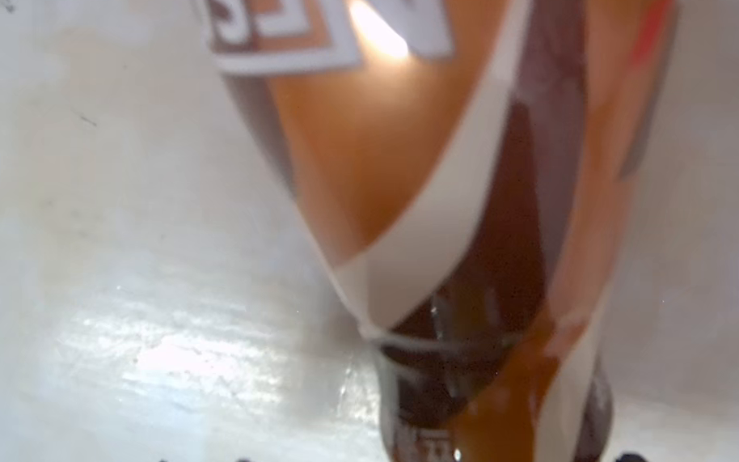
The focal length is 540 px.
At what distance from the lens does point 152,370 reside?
0.120m

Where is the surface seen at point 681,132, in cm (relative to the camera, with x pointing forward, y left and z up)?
(9.5, -6.0, 1.8)

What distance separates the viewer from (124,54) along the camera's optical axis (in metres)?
0.103

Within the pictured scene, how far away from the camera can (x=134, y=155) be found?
10.8cm

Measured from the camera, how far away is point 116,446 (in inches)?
4.95

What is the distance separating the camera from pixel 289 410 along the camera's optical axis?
120mm

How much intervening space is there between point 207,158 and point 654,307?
92 millimetres

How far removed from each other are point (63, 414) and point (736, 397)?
0.140 meters

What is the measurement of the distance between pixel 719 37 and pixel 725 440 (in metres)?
0.079

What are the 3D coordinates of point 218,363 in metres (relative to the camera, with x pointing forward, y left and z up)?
(0.118, 0.030, -0.024)

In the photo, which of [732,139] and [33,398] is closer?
[732,139]

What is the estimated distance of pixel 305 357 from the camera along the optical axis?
0.116 meters

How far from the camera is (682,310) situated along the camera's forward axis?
10.5cm

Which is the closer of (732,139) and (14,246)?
(732,139)

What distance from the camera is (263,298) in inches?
4.46

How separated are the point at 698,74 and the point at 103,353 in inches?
5.02
